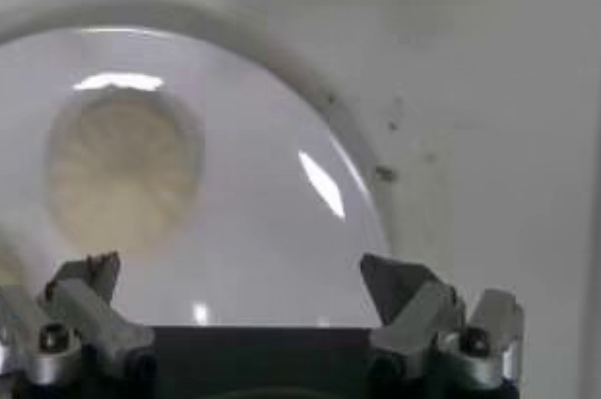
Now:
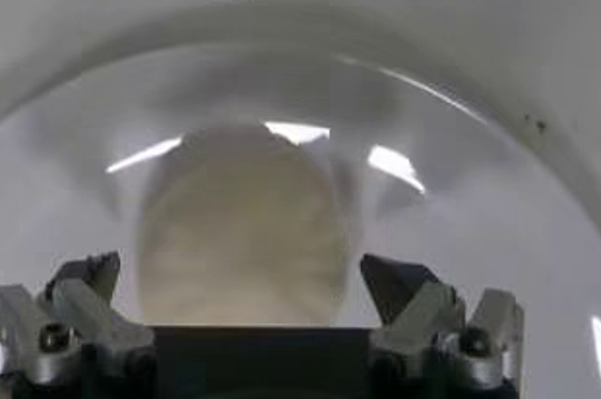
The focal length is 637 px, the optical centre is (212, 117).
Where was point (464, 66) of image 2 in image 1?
[279, 54]
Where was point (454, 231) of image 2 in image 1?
[267, 166]
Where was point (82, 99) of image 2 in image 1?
[6, 61]
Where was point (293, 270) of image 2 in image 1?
[154, 190]
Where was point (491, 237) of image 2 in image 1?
[291, 170]
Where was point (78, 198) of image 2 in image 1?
[0, 133]
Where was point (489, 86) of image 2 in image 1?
[296, 68]
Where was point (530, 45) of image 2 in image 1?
[325, 42]
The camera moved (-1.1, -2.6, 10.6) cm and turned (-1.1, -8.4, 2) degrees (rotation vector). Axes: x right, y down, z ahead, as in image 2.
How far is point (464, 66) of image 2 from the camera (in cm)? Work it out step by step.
In image 1: (279, 54)
Lens distortion: small
Corrected for the turn = (279, 54) rotated by (1.1, 8.4, -2) degrees = (373, 36)
Parallax in x = 373 - 464 = -91 px
Pixels from centre = 373 - 212 = 161 px
Depth = (focal length * move right - pixels from centre * move ahead) / parallax = (637 * (-1.1) - 161 * 10.6) / (-91) = (-700.7 - 1706.6) / (-91) = -2407.3 / (-91) = 26.5 cm
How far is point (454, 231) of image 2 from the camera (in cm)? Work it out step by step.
In image 1: (267, 166)
Lens distortion: small
Corrected for the turn = (267, 166) rotated by (1.1, 8.4, -2) degrees = (364, 151)
Parallax in x = 364 - 454 = -90 px
Pixels from centre = 364 - 212 = 152 px
Depth = (focal length * move right - pixels from centre * move ahead) / parallax = (637 * (-1.1) - 152 * 10.6) / (-90) = (-700.7 - 1611.2) / (-90) = -2311.9 / (-90) = 25.7 cm
